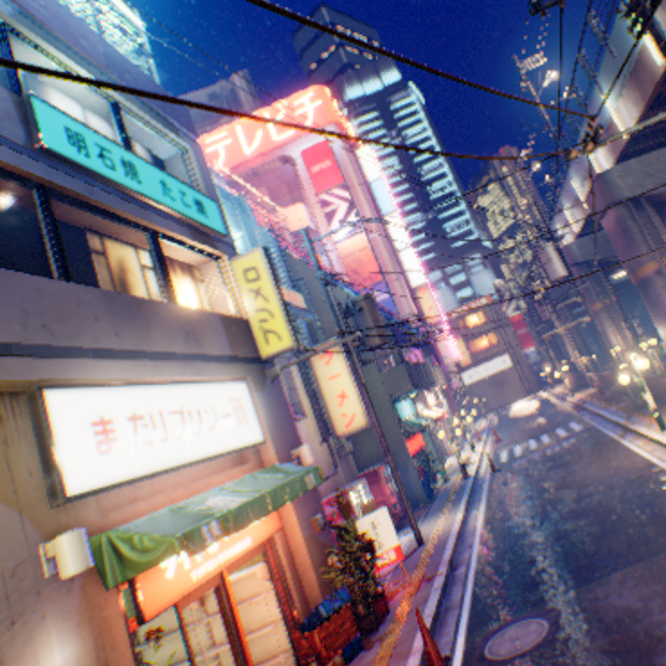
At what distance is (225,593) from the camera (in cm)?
1002

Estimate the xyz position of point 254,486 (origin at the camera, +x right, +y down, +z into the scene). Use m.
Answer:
(-1.19, 2.49, 10.63)

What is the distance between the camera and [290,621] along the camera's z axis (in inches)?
453

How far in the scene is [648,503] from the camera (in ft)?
39.0

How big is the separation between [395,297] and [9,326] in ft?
134

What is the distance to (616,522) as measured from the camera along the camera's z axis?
11.7 m

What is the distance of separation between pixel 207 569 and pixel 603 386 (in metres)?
31.8

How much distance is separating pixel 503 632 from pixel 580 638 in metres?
1.64

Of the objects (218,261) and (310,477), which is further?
(218,261)

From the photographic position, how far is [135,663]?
7.65 m

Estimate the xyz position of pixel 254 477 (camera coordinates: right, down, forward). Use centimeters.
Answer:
(-125, 244, 1109)

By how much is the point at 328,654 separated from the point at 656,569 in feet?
18.1

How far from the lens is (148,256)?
12.0 metres

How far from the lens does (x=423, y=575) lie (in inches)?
550

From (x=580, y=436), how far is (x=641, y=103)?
13706 mm

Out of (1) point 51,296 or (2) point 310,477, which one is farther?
(2) point 310,477

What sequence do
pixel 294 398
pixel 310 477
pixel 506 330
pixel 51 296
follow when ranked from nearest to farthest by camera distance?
1. pixel 51 296
2. pixel 310 477
3. pixel 294 398
4. pixel 506 330

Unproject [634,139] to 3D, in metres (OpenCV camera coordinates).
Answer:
(11.92, -7.61, 20.28)

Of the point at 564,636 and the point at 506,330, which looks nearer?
the point at 564,636

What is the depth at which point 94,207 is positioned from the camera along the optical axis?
32.3 feet

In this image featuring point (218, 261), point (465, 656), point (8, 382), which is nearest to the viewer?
point (8, 382)

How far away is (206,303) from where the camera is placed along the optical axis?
13566mm

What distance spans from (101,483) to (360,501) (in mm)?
12344
